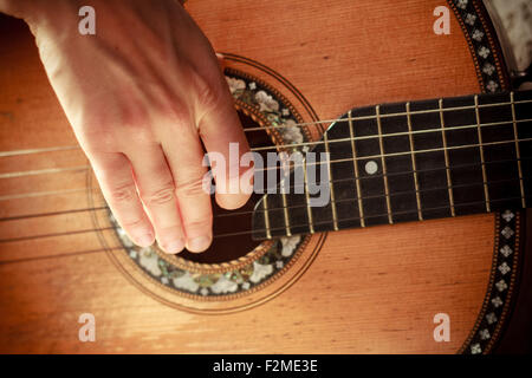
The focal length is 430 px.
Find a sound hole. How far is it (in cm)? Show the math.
Pixel: (233, 216)
Opposite edges: (218, 262), (258, 124)
Size in pixels = sqrt((258 - 218)^2 + (262 - 124)^2) = 144 px
True size ≈ 7.5 cm
Depth = focal length * true size / size in pixels = 430 * 7.5 / 144 = 22.4 cm
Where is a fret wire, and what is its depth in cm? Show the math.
Pixel: (414, 163)
Opposite edges: (407, 103), (420, 220)
Size in pixels = sqrt((420 - 407)^2 + (220 - 103)^2) = 118 px
True size ≈ 5.8 cm
Depth = focal length * true size / size in pixels = 430 * 5.8 / 118 = 21.1 cm
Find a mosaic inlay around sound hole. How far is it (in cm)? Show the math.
Pixel: (232, 226)
Opposite edges: (199, 294), (281, 96)
Size in pixels = sqrt((281 - 199)^2 + (294 - 96)^2) = 214 px
True size ≈ 11.2 cm
Depth = focal length * true size / size in pixels = 430 * 11.2 / 214 = 22.5 cm
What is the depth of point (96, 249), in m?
0.23
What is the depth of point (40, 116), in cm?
22.7
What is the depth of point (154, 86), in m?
0.18
